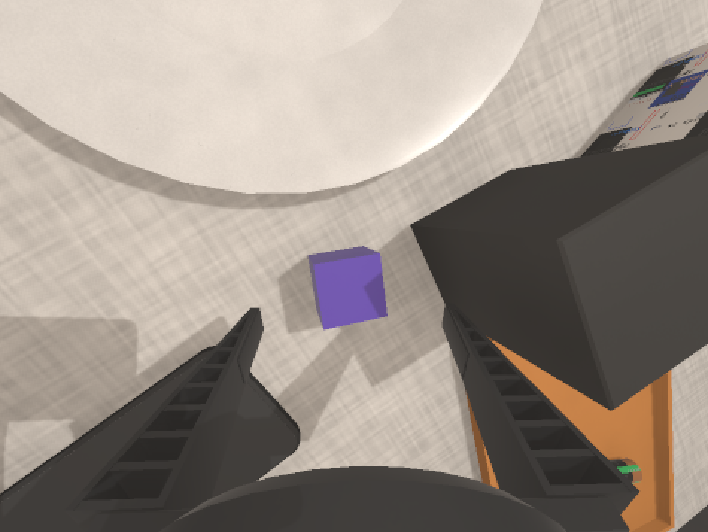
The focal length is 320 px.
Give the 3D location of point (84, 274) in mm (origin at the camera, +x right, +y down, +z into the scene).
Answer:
(-113, 4, 135)

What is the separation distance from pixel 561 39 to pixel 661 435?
27.2cm

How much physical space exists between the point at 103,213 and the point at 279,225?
7.1cm

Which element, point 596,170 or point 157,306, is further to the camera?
point 157,306

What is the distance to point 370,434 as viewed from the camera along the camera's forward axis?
0.178 metres

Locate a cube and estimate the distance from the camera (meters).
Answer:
[348,286], 0.132 meters

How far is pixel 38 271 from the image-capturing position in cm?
13.1

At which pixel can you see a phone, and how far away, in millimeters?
(69, 470), 138 millimeters

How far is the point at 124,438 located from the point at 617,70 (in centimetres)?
31.1

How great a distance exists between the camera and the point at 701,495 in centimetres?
25.9

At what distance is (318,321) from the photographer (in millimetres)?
161

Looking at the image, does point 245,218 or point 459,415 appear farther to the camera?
point 459,415

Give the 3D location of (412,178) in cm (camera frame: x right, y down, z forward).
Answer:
(2.9, -4.4, 15.9)

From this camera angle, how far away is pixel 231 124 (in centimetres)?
12.7

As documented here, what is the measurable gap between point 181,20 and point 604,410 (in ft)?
1.042

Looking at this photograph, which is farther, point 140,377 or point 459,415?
point 459,415

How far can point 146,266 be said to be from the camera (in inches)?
5.49

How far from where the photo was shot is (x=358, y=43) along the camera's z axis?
14.0cm

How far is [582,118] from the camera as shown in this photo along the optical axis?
6.91 inches

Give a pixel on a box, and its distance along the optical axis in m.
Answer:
(598,261), 0.079 m
